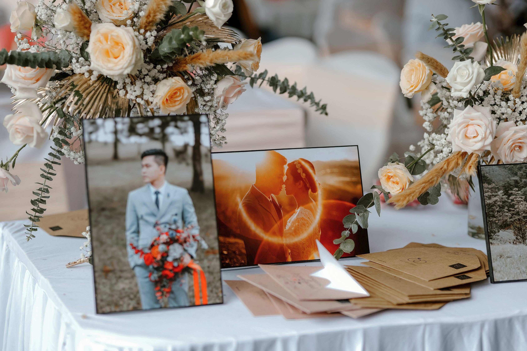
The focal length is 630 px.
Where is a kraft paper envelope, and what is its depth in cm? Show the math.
Position in the image: (436, 282)
Edges: (361, 263), (486, 278)
Size in the image = √((486 − 361)² + (278 − 263)²) = 126 px
Real size ≈ 16.3 cm
Distance from the camera = focal length × real size / size in the image = 630 × 16.3 / 126 = 81.5 cm
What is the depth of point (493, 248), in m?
0.841
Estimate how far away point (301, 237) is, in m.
0.919
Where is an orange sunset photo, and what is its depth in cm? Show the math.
Position in the image: (284, 202)
Edges: (217, 218), (361, 186)
Size in the image = √((361 − 217)² + (218 − 186)²) = 148 px
Real size ≈ 21.8 cm
Distance from the camera = focal length × real size / size in the image = 630 × 21.8 / 148 = 92.8 cm
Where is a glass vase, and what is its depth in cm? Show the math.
Position in the image: (475, 212)
Edges: (473, 176), (476, 238)
Size in the image = √((476 − 473)² + (238 − 176)²) = 62 px
Real size ≈ 10.5 cm
Distance from the camera = focal length × real size / size in the image = 630 × 10.5 / 62 = 106.7 cm
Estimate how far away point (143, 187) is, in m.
0.757
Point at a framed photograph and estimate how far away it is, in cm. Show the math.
Position in the image: (152, 212)
Edges: (143, 118), (160, 307)
Size in the image = √((160 − 143)² + (307 − 118)²) = 190 px
Real size ≈ 22.7 cm
Distance from the camera = focal length × real size / size in the image = 630 × 22.7 / 190 = 75.3 cm
